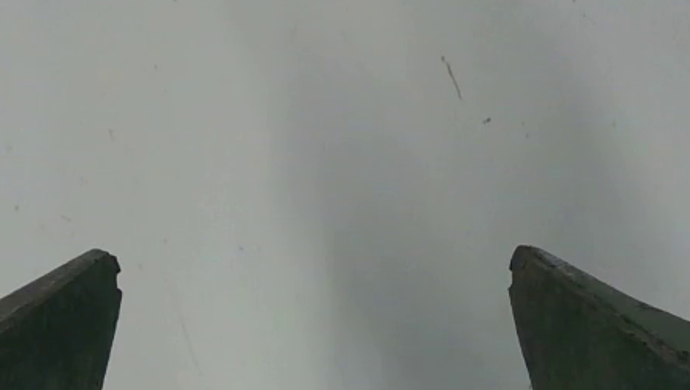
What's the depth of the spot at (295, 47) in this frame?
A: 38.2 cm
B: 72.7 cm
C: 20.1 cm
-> A
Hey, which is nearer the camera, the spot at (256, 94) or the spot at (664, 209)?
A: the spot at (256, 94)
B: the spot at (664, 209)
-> B
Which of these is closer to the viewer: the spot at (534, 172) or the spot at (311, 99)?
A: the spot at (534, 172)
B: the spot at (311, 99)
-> A
